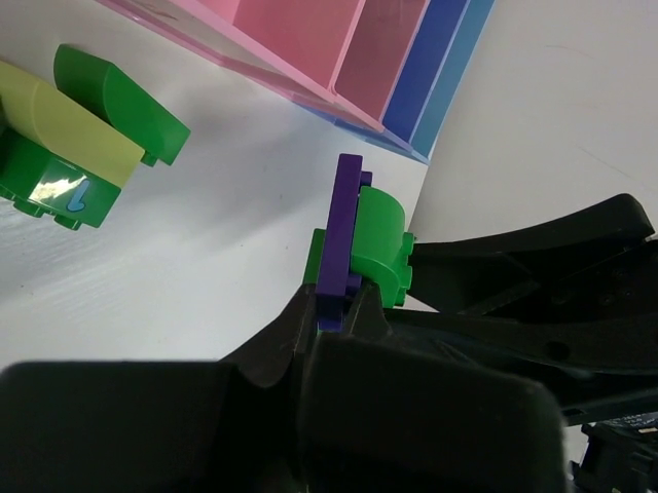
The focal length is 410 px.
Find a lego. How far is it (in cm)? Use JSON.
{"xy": [93, 81], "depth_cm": 14.4}
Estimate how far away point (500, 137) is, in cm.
67.4
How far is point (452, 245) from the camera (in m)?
0.187
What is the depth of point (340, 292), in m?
0.131
